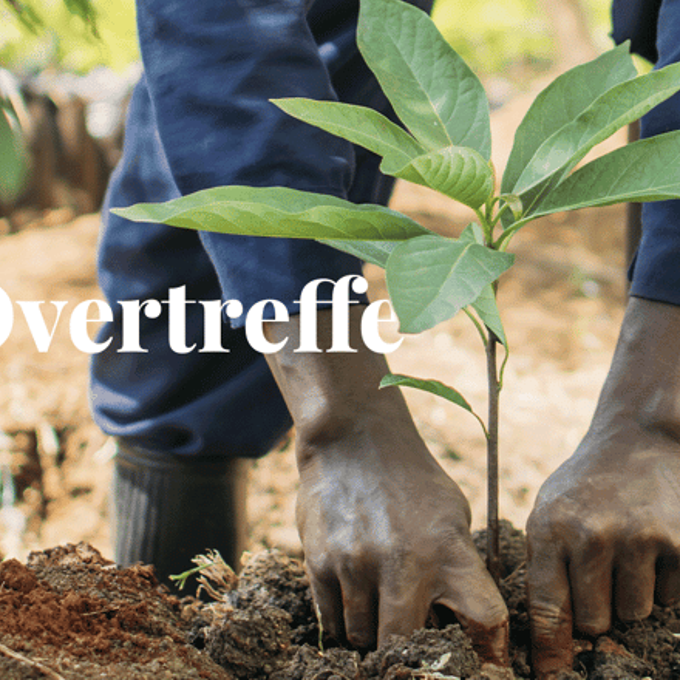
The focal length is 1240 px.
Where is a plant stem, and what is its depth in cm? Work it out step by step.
Pixel: (492, 459)
Opposite edges: (489, 329), (495, 580)
Size in pixels = sqrt((495 - 489)^2 + (580 - 329)^2) = 251 px
True size ≈ 15.5 cm
Depth = focal length * true size / size in pixels = 1240 * 15.5 / 251 = 76.6 cm
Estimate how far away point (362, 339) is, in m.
0.762
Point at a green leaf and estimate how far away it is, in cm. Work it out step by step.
Pixel: (278, 214)
Opposite edges: (112, 210), (430, 232)
Size in pixels = sqrt((430 - 112)^2 + (232 - 210)^2) = 319 px
True size ≈ 16.5 cm
Depth = focal length * true size / size in pixels = 1240 * 16.5 / 319 = 64.1 cm
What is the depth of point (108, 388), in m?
1.115
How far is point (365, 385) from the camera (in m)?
0.748
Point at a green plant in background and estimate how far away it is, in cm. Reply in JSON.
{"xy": [473, 175], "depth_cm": 65.0}
